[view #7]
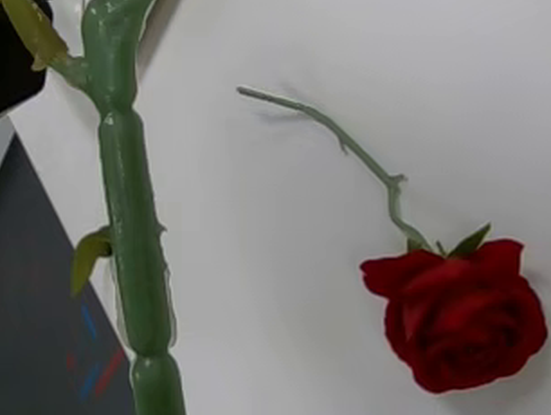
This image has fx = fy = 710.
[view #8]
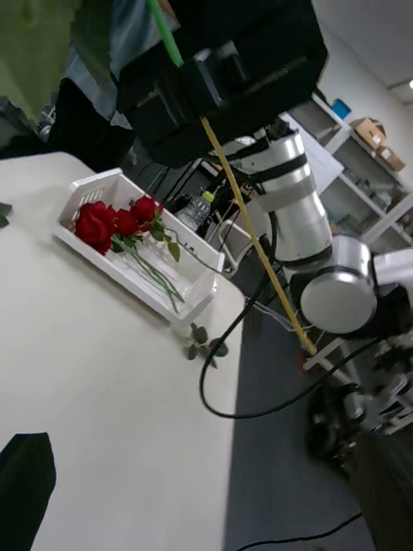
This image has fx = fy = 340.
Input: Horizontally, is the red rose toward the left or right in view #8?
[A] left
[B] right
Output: [A] left
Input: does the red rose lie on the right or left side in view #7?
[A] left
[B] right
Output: [B] right
